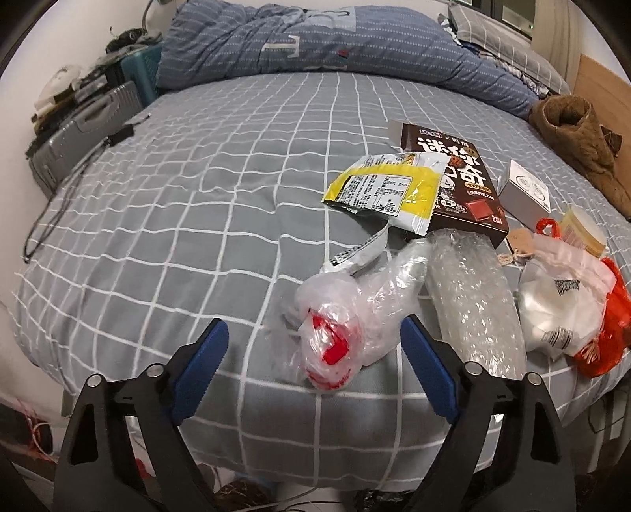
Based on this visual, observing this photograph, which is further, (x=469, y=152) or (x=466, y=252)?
(x=469, y=152)

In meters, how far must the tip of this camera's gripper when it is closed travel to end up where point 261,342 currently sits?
0.04

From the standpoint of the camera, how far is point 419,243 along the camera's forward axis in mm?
134

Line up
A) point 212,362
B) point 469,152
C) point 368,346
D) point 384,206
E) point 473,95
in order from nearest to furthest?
1. point 212,362
2. point 368,346
3. point 384,206
4. point 469,152
5. point 473,95

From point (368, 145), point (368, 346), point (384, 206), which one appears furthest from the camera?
point (368, 145)

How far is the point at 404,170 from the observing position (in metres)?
0.18

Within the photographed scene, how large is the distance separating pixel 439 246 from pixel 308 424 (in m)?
0.14

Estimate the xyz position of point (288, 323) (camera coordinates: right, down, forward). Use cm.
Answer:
(-1.6, 4.2, 15.3)

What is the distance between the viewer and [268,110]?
401 millimetres

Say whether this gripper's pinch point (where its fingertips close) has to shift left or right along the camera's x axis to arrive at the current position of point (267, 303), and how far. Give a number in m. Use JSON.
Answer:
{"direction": "left", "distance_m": 0.031}

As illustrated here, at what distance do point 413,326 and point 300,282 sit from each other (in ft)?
0.30

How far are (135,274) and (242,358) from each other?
4.98 inches

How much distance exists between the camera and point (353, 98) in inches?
17.78

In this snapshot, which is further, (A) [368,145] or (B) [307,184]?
(A) [368,145]

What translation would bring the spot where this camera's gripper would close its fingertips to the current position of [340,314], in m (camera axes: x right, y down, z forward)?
(0.012, -0.010, -0.026)

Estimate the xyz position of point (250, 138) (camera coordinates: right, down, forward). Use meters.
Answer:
(-0.092, -0.176, 0.314)

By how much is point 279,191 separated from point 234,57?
2.462 feet

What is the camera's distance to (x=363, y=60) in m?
0.58

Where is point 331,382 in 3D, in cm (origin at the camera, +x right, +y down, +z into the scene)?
(0.8, 5.8, 10.2)

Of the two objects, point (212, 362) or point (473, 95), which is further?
point (473, 95)

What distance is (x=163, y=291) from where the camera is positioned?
0.17 meters

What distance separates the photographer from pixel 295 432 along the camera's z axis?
11.6cm

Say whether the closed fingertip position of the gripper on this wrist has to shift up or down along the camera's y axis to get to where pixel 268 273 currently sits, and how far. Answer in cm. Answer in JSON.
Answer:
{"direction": "up", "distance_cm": 2.4}

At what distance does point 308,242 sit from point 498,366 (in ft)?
0.53

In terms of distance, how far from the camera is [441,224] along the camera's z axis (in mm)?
163

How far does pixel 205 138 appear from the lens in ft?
1.09

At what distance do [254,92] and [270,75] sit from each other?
23.9 centimetres
